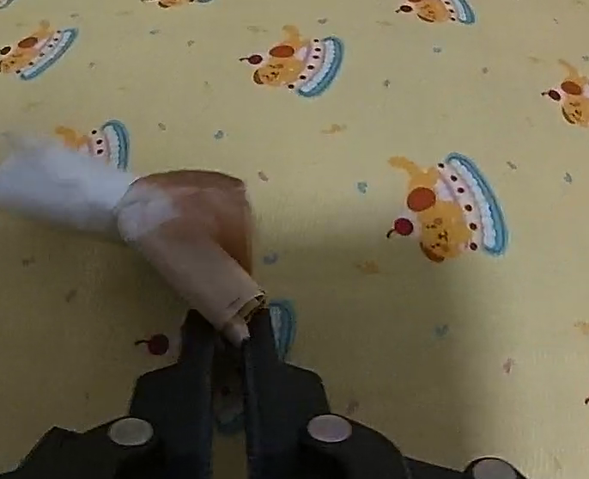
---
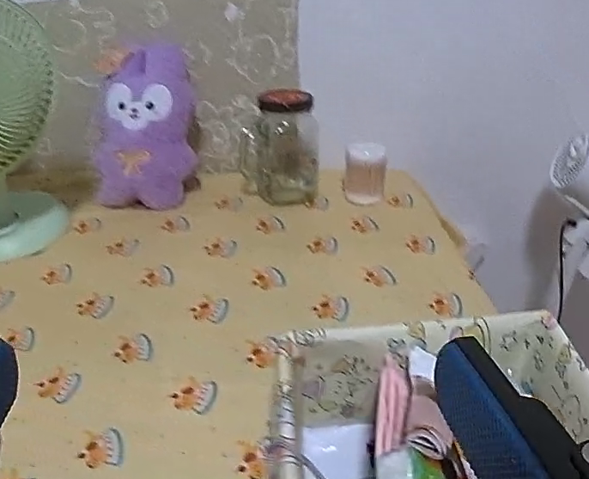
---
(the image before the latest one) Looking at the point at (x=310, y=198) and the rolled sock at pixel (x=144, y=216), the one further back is the point at (x=310, y=198).
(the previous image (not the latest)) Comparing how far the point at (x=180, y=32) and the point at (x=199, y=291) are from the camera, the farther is the point at (x=180, y=32).
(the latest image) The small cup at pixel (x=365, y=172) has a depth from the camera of 0.70 meters.
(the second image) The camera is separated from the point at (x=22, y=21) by 0.45 meters.
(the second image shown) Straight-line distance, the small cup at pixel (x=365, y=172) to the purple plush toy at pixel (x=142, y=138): 0.30 meters.
